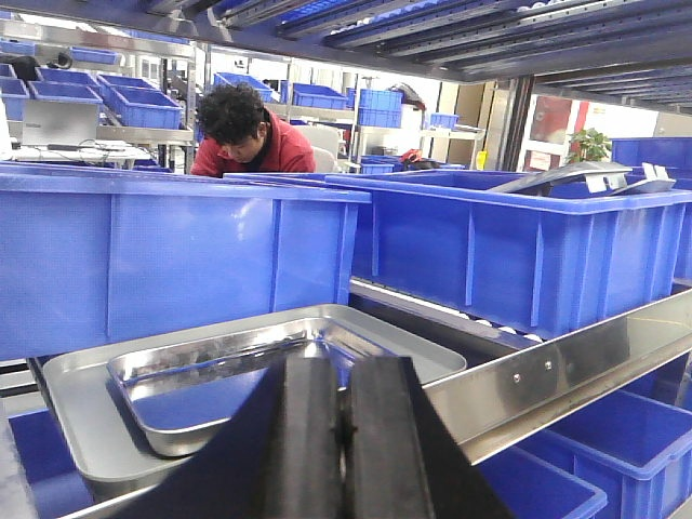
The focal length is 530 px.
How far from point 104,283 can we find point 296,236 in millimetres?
236

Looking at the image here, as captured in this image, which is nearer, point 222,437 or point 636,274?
point 222,437

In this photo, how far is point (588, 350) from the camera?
0.64 m

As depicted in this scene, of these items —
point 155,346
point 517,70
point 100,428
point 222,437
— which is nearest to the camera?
point 222,437

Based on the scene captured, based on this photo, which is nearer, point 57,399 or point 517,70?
point 57,399

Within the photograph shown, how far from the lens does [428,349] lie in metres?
0.61

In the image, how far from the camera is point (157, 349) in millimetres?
530

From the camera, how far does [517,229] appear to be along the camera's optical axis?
650 mm

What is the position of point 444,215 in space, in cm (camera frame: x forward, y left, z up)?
(72.4, -15.0, 2.8)

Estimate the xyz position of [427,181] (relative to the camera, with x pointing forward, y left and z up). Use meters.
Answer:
(1.079, -0.189, 0.112)

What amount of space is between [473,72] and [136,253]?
93.5 centimetres

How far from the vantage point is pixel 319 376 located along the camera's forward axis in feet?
0.34

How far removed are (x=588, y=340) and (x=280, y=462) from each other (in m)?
0.64

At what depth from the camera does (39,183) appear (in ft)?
1.57

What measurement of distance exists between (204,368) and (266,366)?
0.217ft

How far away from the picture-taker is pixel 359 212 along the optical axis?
2.750 ft

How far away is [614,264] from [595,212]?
0.10 metres

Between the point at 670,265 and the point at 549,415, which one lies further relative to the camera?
the point at 670,265

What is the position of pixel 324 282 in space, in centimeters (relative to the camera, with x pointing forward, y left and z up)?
(72.3, 1.3, -6.3)

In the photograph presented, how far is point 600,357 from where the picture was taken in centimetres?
66.4

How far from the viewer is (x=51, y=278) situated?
505 mm

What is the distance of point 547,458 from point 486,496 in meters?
1.11

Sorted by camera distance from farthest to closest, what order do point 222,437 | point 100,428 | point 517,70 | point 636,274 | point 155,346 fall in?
point 517,70 → point 636,274 → point 155,346 → point 100,428 → point 222,437
